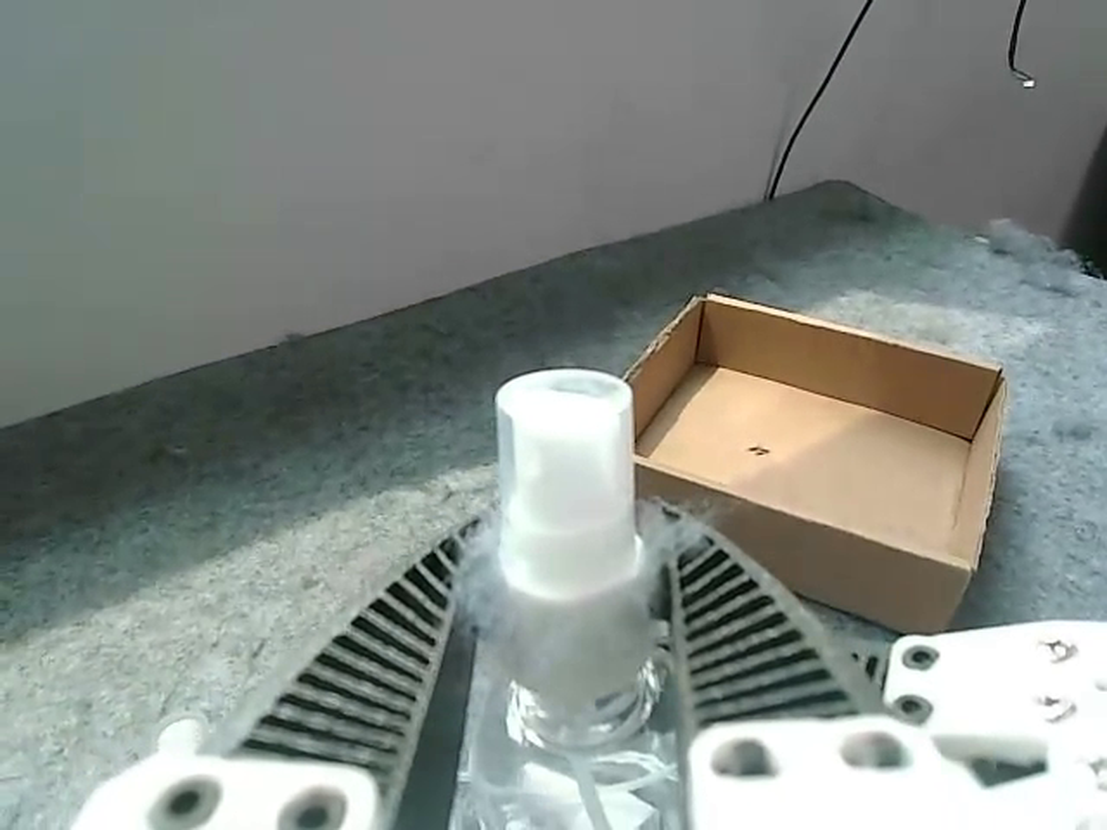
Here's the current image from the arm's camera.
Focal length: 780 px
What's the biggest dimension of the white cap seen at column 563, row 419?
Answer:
30 millimetres
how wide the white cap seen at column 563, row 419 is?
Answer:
17 millimetres
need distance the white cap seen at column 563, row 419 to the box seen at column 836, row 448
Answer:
327 millimetres
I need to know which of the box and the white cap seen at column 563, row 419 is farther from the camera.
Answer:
The box
